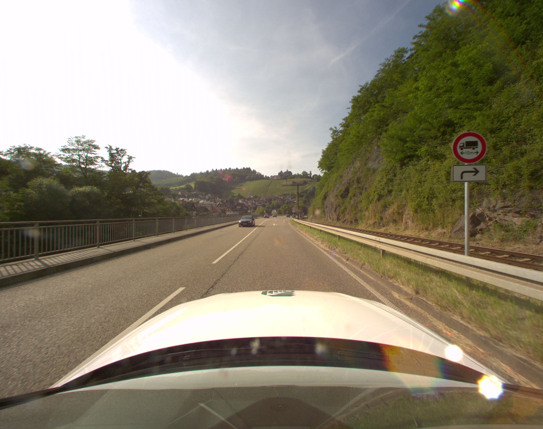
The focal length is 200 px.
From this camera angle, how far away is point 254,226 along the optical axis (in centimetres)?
2624

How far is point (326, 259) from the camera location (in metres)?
6.85

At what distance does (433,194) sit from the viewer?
49.7 ft

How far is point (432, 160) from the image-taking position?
54.4 ft

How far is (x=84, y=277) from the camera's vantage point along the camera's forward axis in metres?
5.34

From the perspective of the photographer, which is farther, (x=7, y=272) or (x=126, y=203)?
(x=126, y=203)

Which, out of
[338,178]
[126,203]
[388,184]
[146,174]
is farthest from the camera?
[146,174]

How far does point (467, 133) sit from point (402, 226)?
16644 millimetres

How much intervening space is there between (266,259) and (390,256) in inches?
153

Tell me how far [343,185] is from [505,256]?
2758cm

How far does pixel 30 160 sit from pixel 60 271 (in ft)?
159

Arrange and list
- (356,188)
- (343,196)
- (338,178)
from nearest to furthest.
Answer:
(356,188) < (343,196) < (338,178)

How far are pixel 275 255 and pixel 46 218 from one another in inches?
1501

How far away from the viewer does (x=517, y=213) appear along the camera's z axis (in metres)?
9.93

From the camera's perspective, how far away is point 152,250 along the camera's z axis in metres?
9.48

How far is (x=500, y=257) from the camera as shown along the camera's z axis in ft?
23.7

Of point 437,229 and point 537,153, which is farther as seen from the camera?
point 437,229

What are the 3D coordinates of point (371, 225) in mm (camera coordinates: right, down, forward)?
(10731, 1297, 22704)

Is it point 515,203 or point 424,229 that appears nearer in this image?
point 515,203

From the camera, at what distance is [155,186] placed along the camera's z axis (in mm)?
60595

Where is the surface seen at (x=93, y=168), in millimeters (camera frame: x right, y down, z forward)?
(-40548, -9945, 45206)

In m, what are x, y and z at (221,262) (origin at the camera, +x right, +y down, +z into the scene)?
(-1.76, 1.59, 6.72)

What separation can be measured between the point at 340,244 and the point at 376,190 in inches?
706
